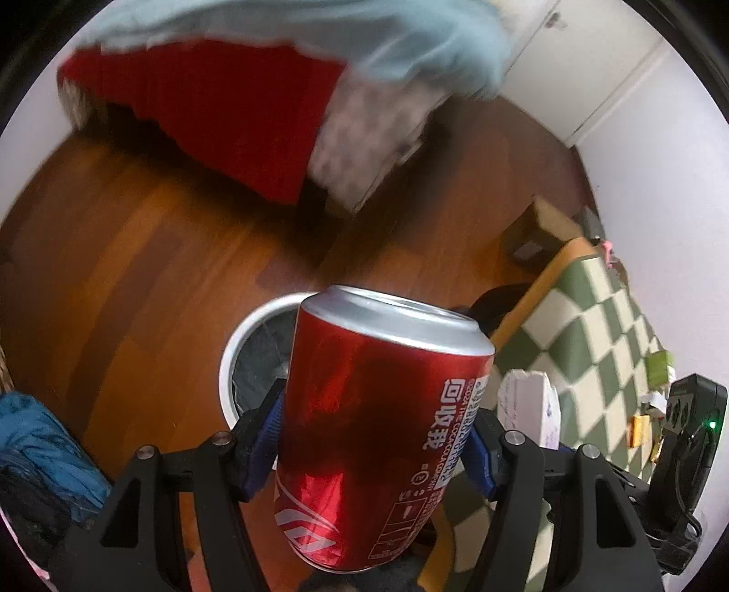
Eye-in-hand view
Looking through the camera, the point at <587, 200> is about 132.7 centimeters away.
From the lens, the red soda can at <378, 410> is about 6.7 centimeters away.
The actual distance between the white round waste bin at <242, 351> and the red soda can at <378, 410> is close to 31.6 centimeters.
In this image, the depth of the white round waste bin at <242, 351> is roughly 33.5 centimeters.
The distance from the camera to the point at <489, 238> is 87.1 centimeters.
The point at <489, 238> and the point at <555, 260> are 55.1 centimeters apart.
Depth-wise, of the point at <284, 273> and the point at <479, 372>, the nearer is the point at <479, 372>.
